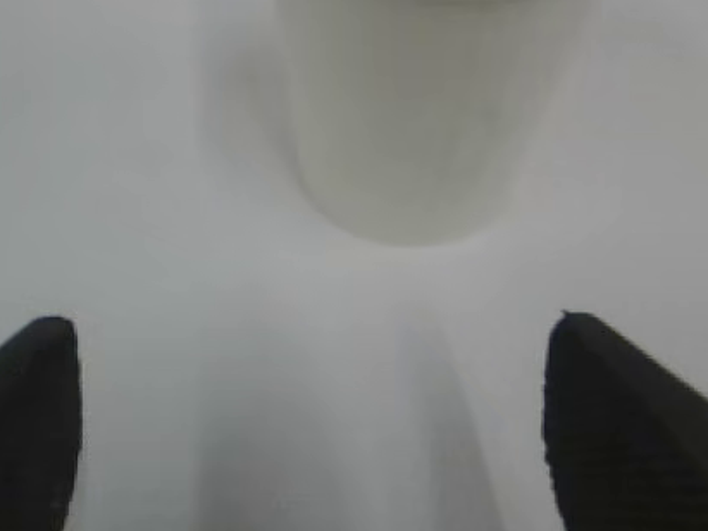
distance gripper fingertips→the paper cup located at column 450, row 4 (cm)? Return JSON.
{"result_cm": 5.9}
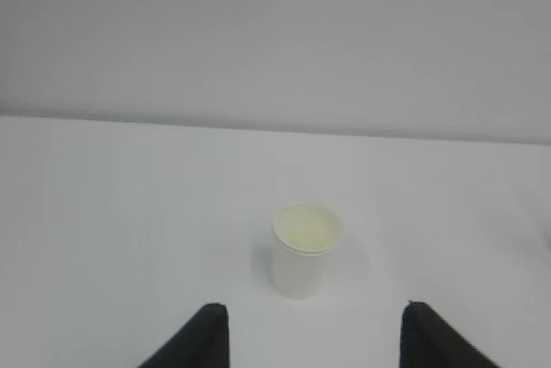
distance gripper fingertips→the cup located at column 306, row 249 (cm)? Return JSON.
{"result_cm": 36.2}
